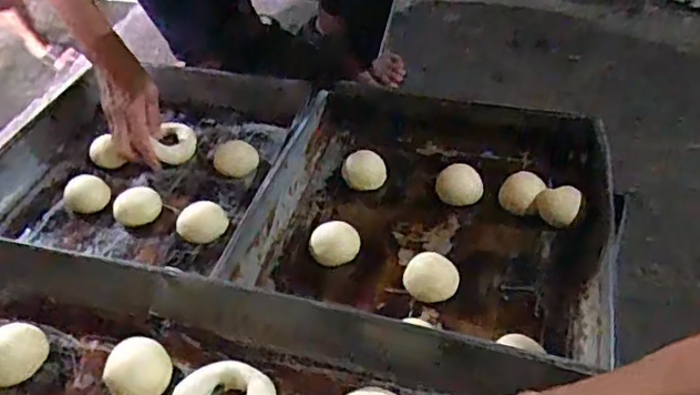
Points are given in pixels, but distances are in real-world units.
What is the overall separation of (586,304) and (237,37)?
0.829 meters

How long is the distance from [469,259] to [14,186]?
2.151 ft

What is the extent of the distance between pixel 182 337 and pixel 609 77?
32.77 inches

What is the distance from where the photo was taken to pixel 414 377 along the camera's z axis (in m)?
0.546

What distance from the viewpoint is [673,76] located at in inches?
42.59

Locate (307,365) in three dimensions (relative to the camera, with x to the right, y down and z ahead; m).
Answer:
(-0.039, 0.153, 0.582)

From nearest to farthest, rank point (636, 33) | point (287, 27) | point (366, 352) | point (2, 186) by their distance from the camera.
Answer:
point (366, 352), point (2, 186), point (636, 33), point (287, 27)

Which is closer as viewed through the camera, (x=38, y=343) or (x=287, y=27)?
(x=38, y=343)

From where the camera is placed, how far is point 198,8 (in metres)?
1.171

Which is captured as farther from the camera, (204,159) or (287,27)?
(287,27)

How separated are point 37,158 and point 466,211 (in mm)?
632

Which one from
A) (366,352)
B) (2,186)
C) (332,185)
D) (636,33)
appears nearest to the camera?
(366,352)

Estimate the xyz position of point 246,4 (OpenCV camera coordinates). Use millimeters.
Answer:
(-190, -353, 1176)

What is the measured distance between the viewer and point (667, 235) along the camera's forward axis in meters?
0.822

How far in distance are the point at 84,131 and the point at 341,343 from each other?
0.648 meters

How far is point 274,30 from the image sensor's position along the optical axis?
4.047ft

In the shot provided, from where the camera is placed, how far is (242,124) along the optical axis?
96.4 centimetres

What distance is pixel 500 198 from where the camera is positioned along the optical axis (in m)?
0.801

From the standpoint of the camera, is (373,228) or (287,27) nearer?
(373,228)

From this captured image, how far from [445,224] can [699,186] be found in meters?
0.365

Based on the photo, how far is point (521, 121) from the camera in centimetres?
82.6

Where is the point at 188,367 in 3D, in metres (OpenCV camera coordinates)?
(-0.145, 0.153, 0.578)

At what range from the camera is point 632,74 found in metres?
1.087
